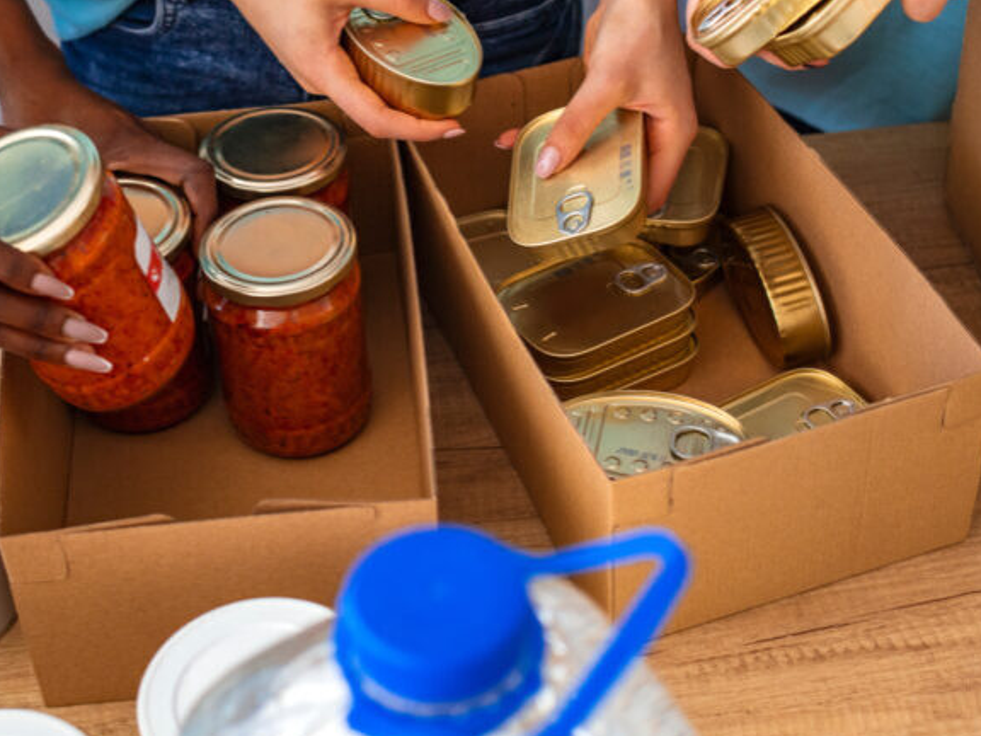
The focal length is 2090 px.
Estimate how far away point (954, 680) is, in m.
0.92
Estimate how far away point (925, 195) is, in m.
1.21
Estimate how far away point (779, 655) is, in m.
0.94
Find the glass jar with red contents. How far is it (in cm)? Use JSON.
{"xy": [84, 258], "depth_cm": 88.6}
